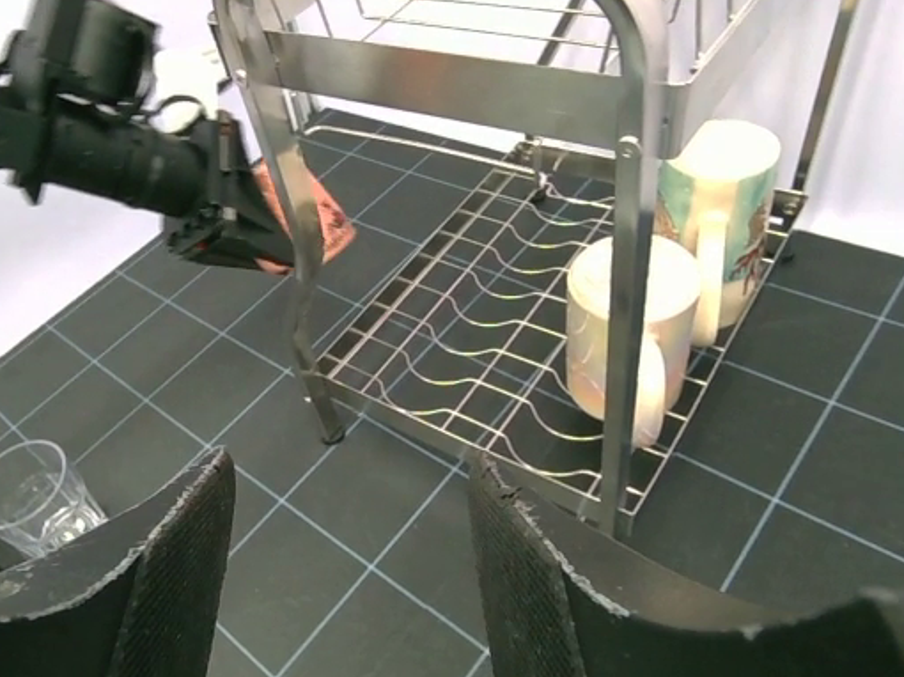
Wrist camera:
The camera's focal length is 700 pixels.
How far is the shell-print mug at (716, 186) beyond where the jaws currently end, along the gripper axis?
31.9 cm
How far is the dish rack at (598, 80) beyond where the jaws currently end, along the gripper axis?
15.4 cm
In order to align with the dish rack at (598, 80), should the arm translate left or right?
right
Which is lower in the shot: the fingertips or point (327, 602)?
point (327, 602)
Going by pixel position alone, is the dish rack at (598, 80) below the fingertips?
no
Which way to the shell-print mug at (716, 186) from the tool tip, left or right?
right
